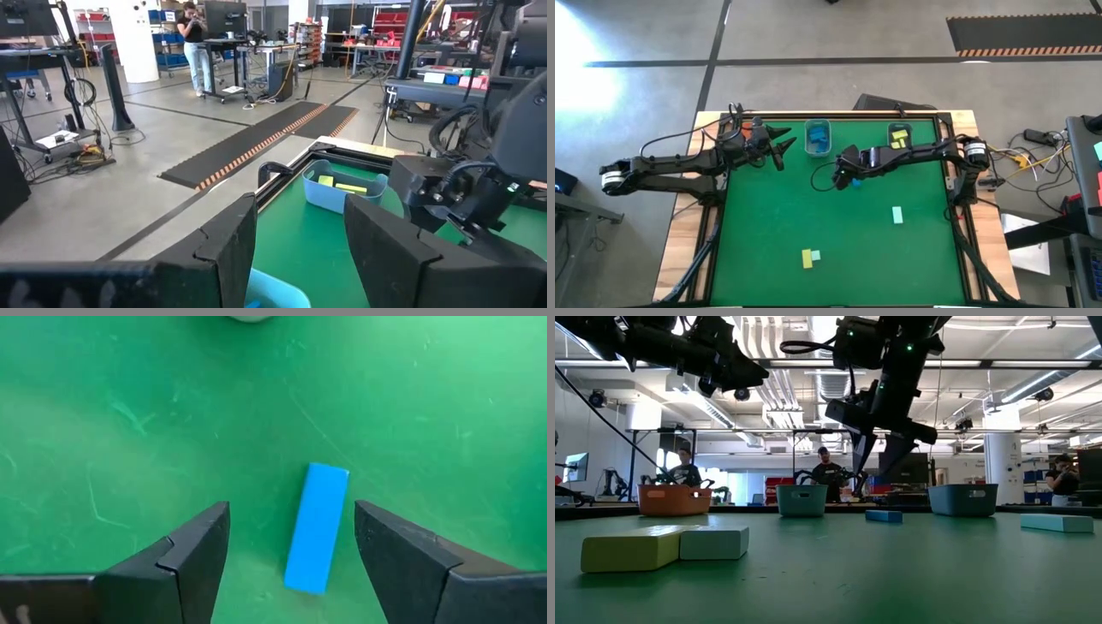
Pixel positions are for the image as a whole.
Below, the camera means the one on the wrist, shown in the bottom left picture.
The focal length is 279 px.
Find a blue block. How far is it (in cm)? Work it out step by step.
Pixel: (316, 528)
Edges: (303, 591), (329, 466)
Apparent size = sqrt((329 - 303)**2 + (591 - 466)**2) = 128 px
Physical size ~ 7.5 cm
Distance = focal length * physical size / apparent size = 279 * 7.5 / 128 = 16.3 cm
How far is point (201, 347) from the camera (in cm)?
19.5
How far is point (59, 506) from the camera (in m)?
0.190
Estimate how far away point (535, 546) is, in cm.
17.3
